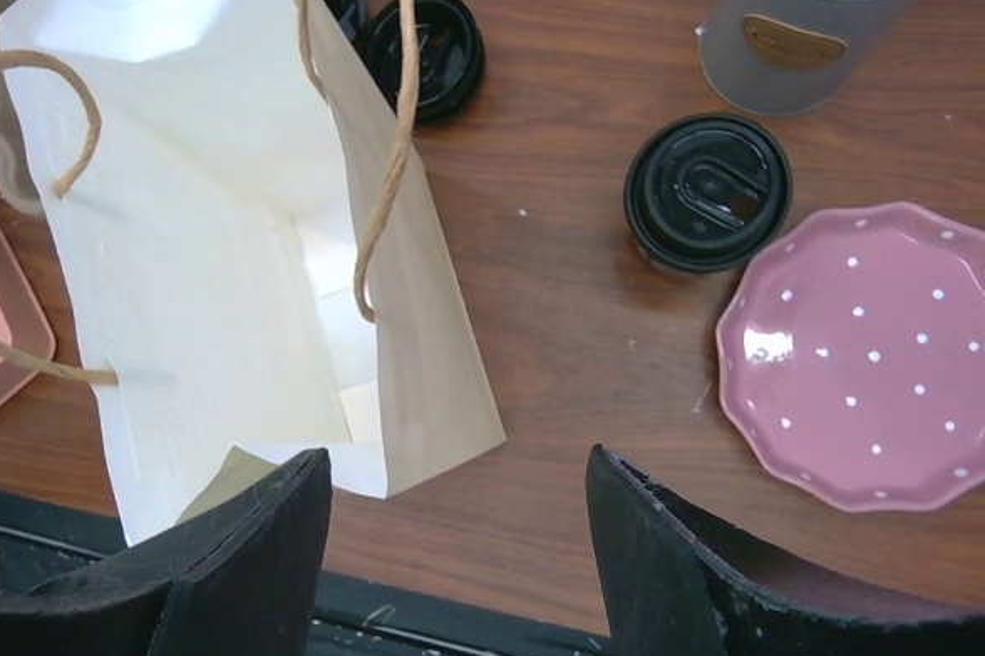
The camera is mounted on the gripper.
Input: how much left or right till im lined up with the pink dotted plate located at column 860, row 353
Output: right by 26.3 centimetres
Input: Distance the end effector must still advance to draw even with the pink dotted plate?
Output: around 20.7 centimetres
Input: tool tip to the takeout coffee, distance please
Output: around 27.5 centimetres
Input: By how much, and which way, is the paper bag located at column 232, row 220 off to the side of the gripper?
Output: left by 13.5 centimetres
